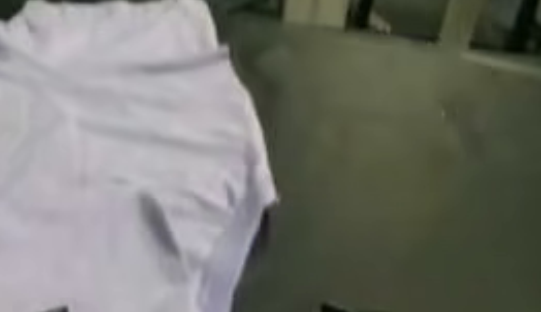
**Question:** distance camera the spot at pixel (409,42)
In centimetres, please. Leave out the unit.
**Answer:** 56.1

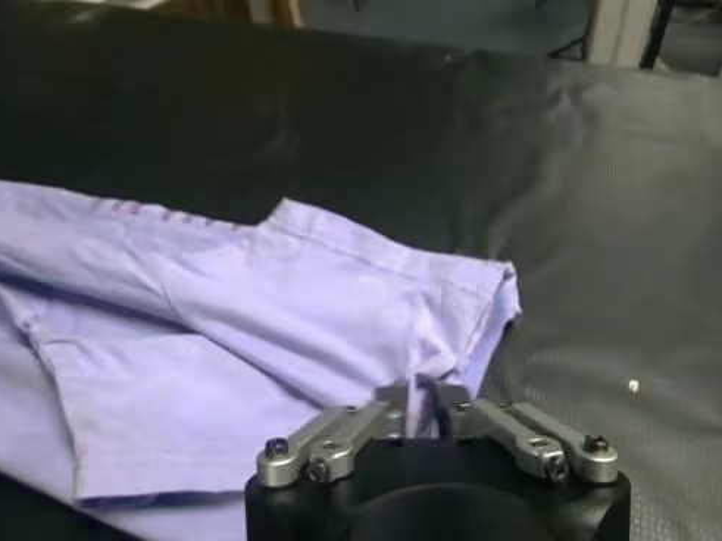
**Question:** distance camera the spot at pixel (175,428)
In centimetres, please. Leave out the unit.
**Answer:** 25.3

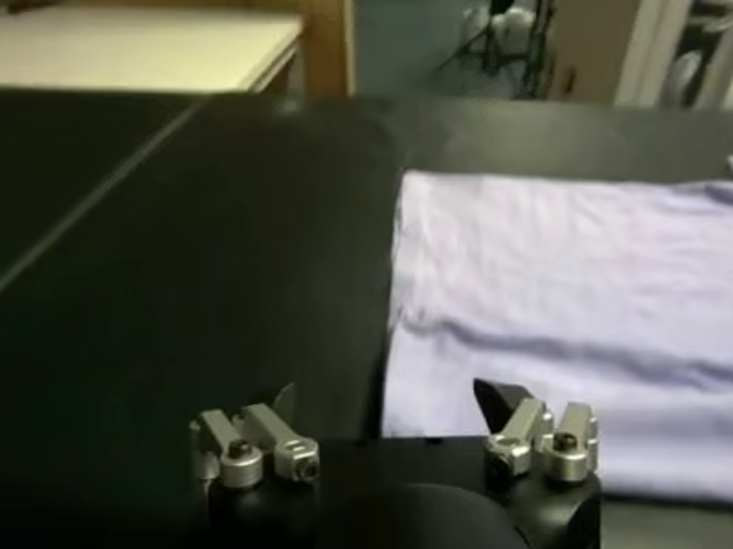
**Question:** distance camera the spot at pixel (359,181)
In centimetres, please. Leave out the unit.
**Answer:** 48.4

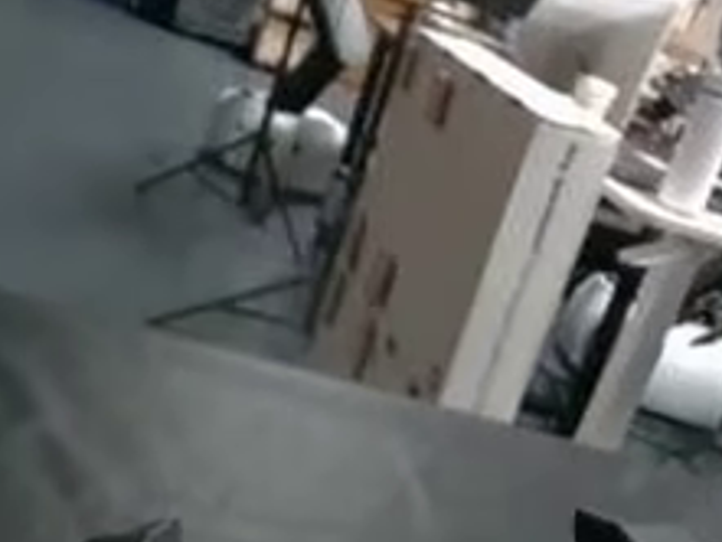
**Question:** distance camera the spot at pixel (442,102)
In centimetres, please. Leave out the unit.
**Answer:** 165.9

